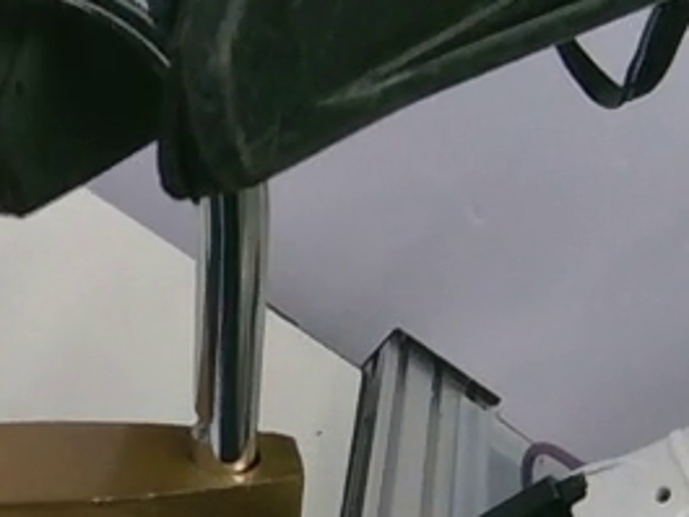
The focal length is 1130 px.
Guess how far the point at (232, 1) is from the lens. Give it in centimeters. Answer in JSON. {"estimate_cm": 9.7}
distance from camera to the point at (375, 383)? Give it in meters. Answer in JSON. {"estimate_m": 0.787}
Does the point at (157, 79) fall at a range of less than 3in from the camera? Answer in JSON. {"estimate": false}
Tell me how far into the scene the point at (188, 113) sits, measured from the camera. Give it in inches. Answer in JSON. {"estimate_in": 3.8}
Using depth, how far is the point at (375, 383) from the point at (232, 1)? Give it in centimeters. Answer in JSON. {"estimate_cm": 69.9}
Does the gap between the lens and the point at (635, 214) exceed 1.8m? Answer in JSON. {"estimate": false}
